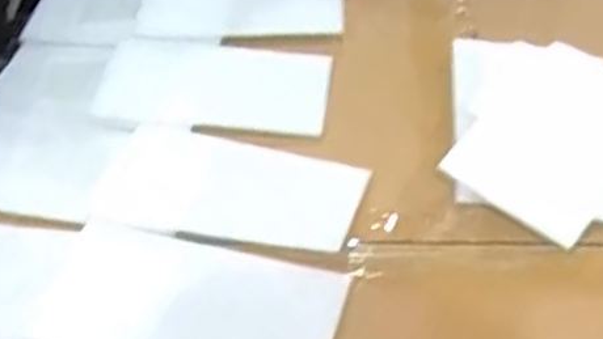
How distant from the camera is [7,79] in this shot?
57.0cm

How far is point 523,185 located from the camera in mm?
463

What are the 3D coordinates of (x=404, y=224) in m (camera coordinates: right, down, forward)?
(0.056, 0.030, 0.470)

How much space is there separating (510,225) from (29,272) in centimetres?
25.3

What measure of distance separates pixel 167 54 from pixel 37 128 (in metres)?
0.105

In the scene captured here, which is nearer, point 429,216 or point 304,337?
point 304,337

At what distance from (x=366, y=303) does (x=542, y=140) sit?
0.141m

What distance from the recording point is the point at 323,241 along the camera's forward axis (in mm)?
464

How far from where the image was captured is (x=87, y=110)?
0.553 metres

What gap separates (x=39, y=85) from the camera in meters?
0.560

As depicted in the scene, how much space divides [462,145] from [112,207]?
0.636ft

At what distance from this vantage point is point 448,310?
0.421 meters

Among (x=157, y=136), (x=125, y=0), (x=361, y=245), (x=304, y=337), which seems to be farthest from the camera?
(x=125, y=0)

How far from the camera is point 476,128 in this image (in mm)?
480

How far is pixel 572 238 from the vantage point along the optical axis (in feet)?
1.468

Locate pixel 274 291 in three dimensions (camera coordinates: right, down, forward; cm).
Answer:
(-1.4, 6.1, 43.4)

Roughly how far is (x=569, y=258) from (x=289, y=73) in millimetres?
223

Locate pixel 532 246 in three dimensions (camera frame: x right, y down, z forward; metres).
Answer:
(0.120, 0.040, 0.453)

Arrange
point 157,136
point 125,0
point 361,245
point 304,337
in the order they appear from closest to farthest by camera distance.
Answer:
point 304,337 < point 361,245 < point 157,136 < point 125,0

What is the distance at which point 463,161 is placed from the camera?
18.35 inches

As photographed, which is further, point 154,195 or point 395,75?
point 395,75

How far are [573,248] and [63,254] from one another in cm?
26.2
